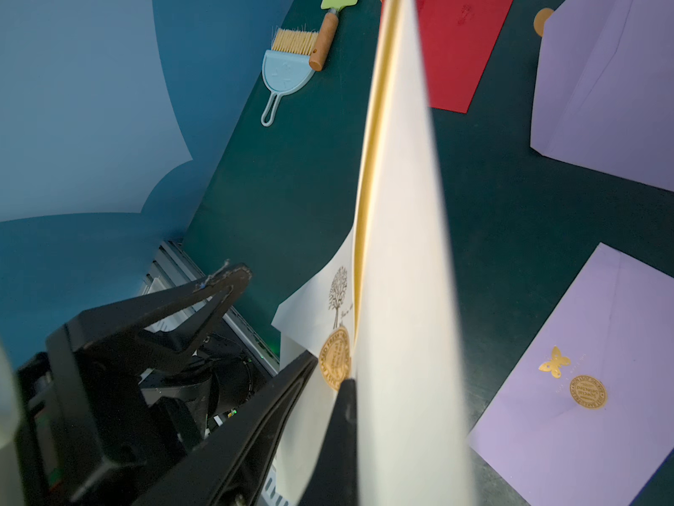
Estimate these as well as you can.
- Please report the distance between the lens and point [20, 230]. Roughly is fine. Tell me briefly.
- Somewhere near 0.42 meters.
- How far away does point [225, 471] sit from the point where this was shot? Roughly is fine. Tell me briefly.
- 0.10 meters, roughly.
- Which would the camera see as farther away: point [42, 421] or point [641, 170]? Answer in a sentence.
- It would be point [641, 170].
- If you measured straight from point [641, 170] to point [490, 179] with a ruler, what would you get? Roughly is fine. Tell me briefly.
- About 0.12 meters apart.
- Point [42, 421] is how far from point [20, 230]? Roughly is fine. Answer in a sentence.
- It's about 0.46 meters.
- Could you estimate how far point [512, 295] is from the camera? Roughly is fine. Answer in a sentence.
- The depth is 0.28 meters.
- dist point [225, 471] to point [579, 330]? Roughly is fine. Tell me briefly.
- Around 0.30 meters.
